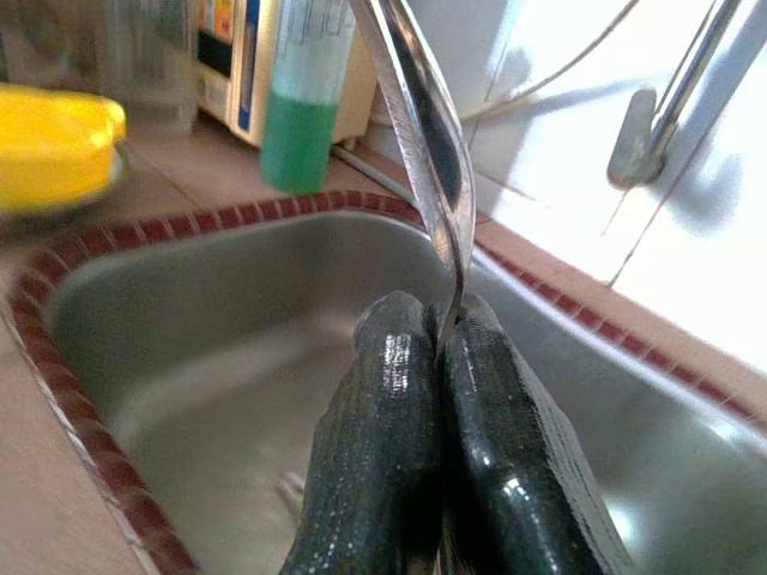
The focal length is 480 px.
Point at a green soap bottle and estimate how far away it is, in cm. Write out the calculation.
Pixel: (315, 32)
Endpoints: (269, 90), (337, 99)
Span in pixels = sqrt((337 - 269)^2 + (99 - 90)^2) = 69 px
True span: about 5.5 cm
Distance = focal length * true span / span in pixels = 480 * 5.5 / 69 = 38.3 cm
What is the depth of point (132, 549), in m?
0.161
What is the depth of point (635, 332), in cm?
37.9
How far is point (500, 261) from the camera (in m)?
0.420
